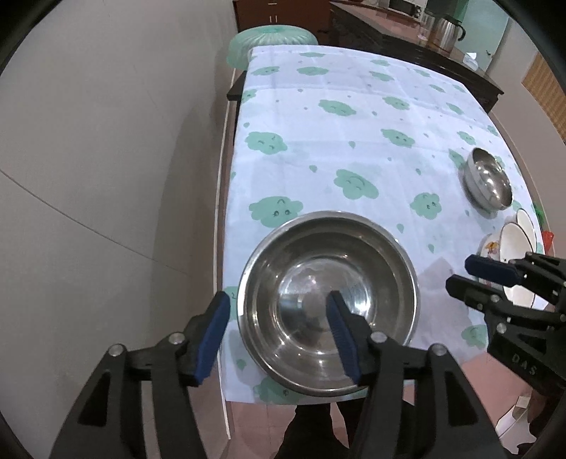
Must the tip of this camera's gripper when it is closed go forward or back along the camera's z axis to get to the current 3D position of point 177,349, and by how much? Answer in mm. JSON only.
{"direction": "back", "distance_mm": 65}

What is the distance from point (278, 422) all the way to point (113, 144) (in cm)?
128.1

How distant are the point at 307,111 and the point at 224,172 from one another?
0.938 meters

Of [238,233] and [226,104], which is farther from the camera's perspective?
[226,104]

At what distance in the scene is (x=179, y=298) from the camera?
1.938 feet

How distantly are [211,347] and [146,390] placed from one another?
494mm

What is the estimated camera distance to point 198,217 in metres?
0.801

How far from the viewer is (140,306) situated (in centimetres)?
40.0

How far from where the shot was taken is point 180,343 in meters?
0.069

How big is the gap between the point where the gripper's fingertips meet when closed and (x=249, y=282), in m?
0.069

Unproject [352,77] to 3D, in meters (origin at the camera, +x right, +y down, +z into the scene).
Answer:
(0.180, -0.387, 0.378)

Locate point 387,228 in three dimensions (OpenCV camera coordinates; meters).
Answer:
(0.151, -0.018, 0.268)

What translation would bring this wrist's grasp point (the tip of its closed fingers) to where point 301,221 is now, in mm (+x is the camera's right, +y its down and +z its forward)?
(24, -54, 76)

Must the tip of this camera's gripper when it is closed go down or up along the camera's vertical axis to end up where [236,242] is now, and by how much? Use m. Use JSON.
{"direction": "up", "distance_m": 0.033}

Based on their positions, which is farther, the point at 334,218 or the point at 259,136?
the point at 259,136

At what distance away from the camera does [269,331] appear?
0.686 ft

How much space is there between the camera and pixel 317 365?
196 mm

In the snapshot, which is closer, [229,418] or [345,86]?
[345,86]

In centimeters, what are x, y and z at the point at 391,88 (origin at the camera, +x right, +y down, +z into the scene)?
(27.5, -36.7, 36.8)

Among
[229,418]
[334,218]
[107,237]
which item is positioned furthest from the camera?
[229,418]

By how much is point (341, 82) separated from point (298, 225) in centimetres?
39.2

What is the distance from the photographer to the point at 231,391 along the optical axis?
215mm

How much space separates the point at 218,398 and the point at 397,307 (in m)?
0.912

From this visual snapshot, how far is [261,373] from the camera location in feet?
0.712

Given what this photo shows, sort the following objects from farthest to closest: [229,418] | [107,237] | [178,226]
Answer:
1. [229,418]
2. [178,226]
3. [107,237]

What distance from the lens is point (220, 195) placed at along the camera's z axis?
1.103 m

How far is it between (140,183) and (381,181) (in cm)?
50.0
